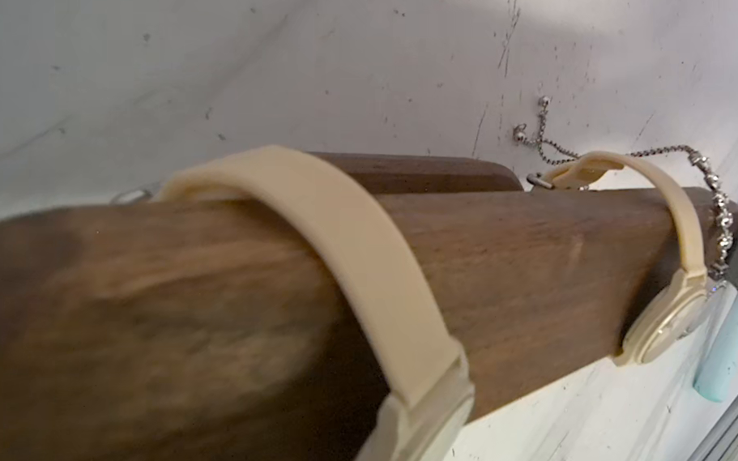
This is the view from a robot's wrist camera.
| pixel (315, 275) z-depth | 8 centimeters |
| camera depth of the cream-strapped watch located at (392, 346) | 8 centimeters |
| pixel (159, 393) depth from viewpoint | 7 centimeters |
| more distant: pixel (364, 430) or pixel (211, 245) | Pixel (364, 430) |
